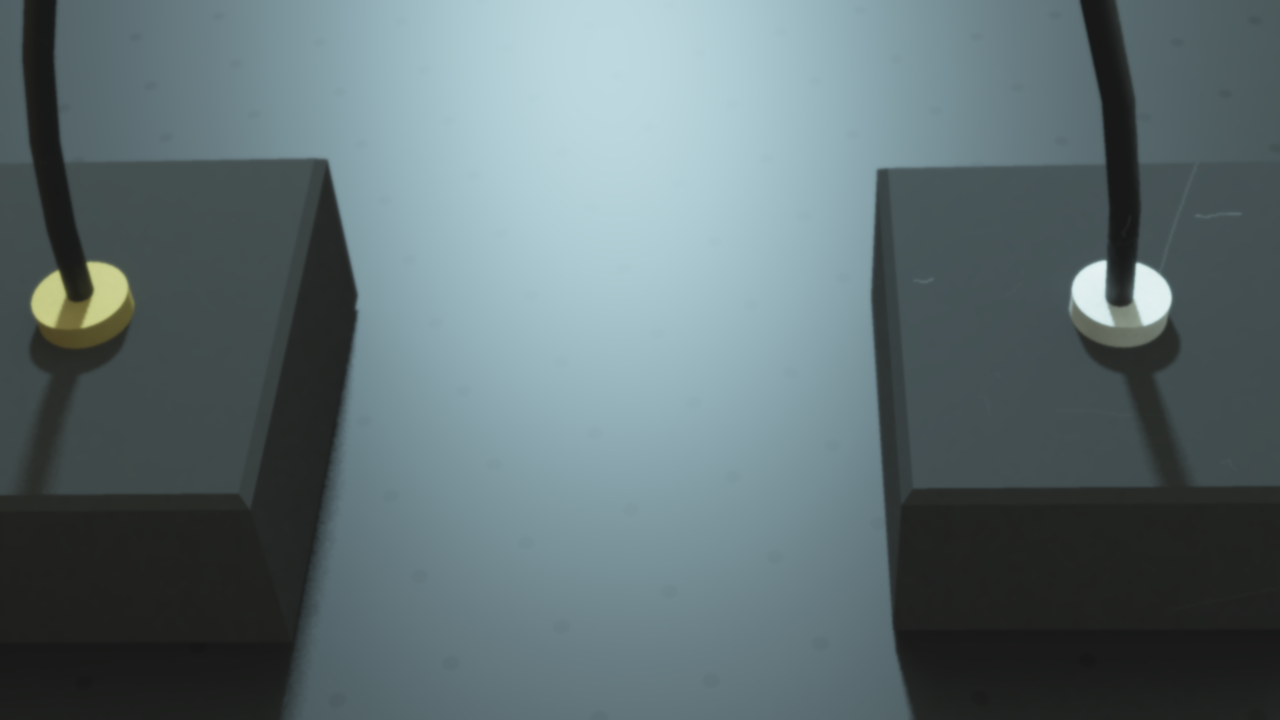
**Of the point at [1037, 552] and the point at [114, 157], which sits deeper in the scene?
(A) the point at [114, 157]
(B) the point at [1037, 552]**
A

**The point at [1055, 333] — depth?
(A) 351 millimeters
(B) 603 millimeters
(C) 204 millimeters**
A

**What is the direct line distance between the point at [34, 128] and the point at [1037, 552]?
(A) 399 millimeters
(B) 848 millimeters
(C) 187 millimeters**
C

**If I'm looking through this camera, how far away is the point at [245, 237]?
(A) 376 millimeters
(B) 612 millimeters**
A

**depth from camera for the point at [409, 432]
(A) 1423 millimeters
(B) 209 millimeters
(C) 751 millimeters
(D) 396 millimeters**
D

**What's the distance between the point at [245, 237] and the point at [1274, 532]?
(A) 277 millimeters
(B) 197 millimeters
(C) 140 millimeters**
B

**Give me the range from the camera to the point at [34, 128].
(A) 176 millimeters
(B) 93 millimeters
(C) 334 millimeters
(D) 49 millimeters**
C

